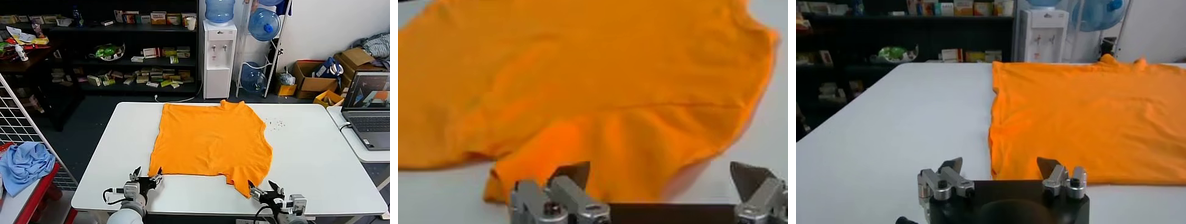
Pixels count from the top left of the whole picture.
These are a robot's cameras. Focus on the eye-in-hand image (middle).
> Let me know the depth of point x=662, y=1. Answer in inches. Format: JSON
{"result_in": 18.4}
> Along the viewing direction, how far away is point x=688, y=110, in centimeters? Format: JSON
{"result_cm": 27.9}
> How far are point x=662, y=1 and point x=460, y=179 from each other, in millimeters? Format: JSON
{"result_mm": 317}
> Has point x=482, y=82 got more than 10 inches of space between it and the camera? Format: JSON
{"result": true}
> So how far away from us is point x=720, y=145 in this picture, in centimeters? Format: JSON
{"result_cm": 24.6}
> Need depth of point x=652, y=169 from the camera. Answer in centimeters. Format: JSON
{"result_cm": 24.5}
